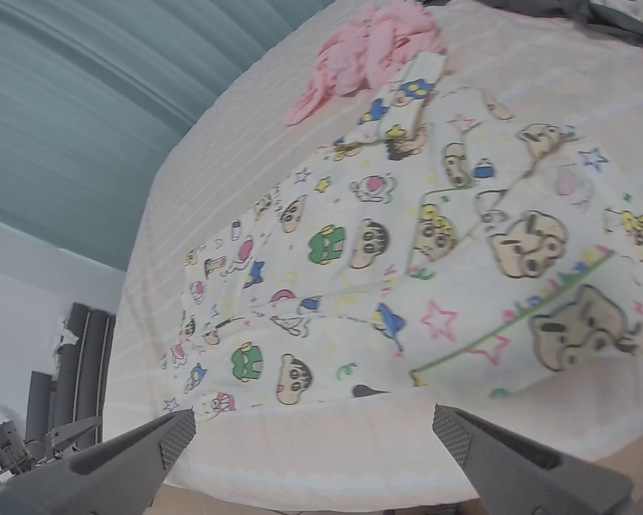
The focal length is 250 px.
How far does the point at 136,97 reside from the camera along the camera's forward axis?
3.593ft

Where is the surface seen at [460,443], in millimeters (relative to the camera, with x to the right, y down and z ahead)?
(48, 61, 66)

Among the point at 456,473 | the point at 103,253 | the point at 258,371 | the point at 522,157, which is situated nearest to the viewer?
the point at 456,473

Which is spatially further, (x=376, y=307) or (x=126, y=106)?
(x=126, y=106)

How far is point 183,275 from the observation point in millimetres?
489

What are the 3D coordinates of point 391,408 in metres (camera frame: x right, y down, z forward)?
(0.057, 0.116, 0.175)

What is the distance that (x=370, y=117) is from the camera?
0.290 m

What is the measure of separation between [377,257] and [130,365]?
26.62 inches

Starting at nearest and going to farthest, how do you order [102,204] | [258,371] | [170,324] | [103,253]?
[258,371] < [170,324] < [102,204] < [103,253]

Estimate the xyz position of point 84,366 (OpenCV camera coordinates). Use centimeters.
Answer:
(-183.4, 79.4, 135.6)

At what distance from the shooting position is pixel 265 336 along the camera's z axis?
0.260 metres

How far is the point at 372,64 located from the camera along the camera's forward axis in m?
0.319

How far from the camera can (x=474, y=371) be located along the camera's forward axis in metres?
0.135

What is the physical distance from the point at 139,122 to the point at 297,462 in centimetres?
177.2

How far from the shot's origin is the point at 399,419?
168 mm

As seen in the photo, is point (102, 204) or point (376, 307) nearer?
point (376, 307)

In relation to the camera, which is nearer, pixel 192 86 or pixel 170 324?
pixel 170 324

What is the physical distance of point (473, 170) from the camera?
7.83 inches

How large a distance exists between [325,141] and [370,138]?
0.344 ft

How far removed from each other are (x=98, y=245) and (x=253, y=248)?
89.04 inches

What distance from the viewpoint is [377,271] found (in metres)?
0.221

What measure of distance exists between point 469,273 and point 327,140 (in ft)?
0.988

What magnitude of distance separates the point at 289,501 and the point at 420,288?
25.4cm
